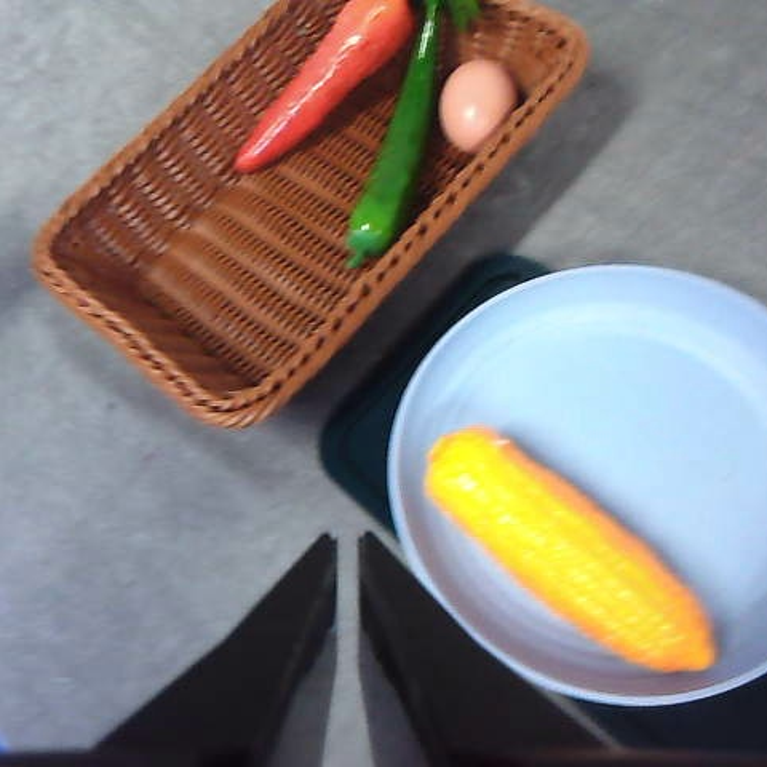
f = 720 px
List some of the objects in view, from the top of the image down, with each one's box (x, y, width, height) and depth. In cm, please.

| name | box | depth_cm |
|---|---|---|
| brown wicker basket | [34, 0, 554, 427] | 43.0 |
| red chili pepper | [235, 0, 179, 173] | 41.3 |
| green chili pepper | [347, 0, 92, 268] | 38.5 |
| brown egg | [439, 59, 79, 93] | 39.5 |
| yellow corn cob | [425, 427, 291, 244] | 29.6 |

